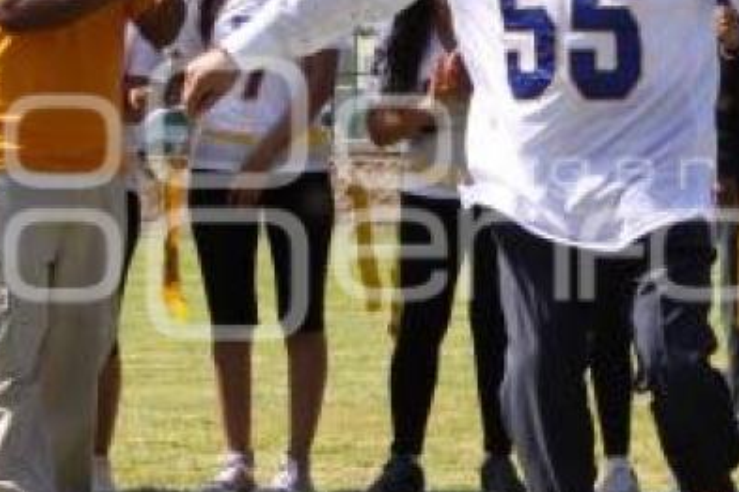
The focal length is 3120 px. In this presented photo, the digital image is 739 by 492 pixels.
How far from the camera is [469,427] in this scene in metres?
14.6

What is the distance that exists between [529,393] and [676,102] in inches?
32.6

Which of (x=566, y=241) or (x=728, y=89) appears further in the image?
(x=728, y=89)

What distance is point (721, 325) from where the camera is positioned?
16777 mm

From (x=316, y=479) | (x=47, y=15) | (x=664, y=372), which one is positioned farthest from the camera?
(x=316, y=479)

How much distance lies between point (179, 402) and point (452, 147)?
5054 millimetres

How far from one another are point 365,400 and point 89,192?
6.04 metres

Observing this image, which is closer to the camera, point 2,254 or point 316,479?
point 2,254

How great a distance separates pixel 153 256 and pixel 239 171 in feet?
64.0

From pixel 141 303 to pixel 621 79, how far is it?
57.3 ft

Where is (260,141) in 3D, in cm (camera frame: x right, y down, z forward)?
(-40, -38, 1141)

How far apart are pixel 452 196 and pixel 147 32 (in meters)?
1.41

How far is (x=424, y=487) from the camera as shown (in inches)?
465

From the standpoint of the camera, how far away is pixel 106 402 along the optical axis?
11806 mm

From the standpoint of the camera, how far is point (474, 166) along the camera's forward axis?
8.03 metres

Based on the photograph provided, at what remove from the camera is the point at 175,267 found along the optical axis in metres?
12.3

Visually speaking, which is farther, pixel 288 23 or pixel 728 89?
pixel 728 89

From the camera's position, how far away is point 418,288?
1153 cm

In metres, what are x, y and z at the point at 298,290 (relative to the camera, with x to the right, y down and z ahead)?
(-0.26, 0.16, 11.43)

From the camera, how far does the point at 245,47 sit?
8.13m

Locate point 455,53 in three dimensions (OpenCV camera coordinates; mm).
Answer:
(312, -697, 11278)

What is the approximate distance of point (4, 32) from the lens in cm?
1017

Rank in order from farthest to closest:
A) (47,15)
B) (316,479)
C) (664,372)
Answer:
(316,479) → (47,15) → (664,372)
